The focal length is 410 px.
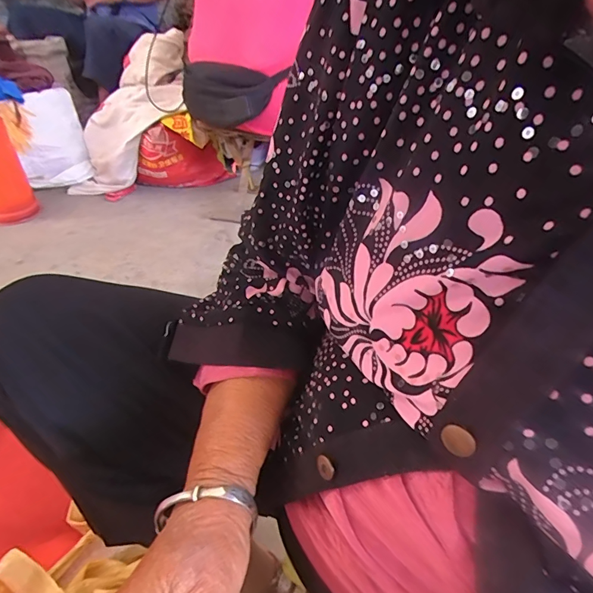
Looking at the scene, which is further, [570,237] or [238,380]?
[238,380]

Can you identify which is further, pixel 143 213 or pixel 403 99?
pixel 143 213

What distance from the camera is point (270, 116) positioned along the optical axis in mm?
1061

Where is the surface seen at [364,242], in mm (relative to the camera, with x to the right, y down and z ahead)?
(34, -27, 204)

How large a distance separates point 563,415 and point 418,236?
0.277 feet

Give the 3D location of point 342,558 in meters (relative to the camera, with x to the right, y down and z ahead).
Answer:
(0.025, 0.144, 0.225)

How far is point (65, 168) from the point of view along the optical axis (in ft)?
4.695

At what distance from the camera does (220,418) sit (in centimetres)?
25.3

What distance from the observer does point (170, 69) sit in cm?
139.8

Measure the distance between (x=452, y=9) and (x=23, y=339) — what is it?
328mm

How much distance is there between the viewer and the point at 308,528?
0.246m

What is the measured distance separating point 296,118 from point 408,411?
0.171 metres

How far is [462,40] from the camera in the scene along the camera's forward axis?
162 mm

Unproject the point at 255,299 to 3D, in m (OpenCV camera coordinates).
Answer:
(-0.029, 0.002, 0.290)

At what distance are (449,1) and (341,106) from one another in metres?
0.062

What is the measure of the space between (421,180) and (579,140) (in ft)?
0.187

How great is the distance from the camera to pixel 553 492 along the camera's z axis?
0.136 metres

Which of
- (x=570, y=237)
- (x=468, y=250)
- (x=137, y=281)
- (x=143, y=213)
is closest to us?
(x=570, y=237)

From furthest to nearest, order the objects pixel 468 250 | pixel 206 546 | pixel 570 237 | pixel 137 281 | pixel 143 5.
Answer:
pixel 143 5
pixel 137 281
pixel 206 546
pixel 468 250
pixel 570 237

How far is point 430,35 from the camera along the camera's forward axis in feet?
0.539

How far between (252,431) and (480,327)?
153 mm

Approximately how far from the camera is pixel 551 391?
0.136 m
